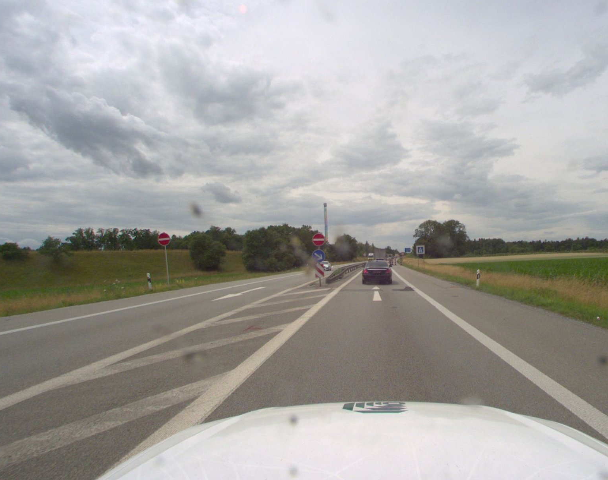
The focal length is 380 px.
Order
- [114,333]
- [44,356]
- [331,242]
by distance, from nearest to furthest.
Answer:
[44,356]
[114,333]
[331,242]

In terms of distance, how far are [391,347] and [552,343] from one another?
287cm

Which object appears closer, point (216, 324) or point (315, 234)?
point (216, 324)

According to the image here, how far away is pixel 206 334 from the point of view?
8.38m

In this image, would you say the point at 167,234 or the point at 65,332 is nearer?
the point at 65,332

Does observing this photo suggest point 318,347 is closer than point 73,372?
No

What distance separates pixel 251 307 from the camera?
12.7m

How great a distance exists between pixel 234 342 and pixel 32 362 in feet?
9.50

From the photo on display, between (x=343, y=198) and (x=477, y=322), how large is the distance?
14599mm

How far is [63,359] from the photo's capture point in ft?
21.4

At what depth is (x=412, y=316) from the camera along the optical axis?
31.9 ft

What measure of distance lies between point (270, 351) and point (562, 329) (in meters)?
6.02

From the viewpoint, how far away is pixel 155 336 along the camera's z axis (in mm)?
8319

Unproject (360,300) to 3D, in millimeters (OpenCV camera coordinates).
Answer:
(2245, 2263, 14419)

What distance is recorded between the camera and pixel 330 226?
2286cm

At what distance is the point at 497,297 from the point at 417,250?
41.2m

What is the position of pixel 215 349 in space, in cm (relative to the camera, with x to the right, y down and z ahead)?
(-144, 185, 683)

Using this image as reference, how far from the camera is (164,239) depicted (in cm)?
2474

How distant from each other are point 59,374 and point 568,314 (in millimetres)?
10665

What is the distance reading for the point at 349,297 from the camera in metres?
15.5

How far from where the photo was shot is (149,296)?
18.7 meters

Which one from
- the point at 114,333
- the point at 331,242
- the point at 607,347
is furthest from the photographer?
the point at 331,242

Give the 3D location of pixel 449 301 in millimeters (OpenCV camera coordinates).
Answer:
(5334, 2190, 13158)
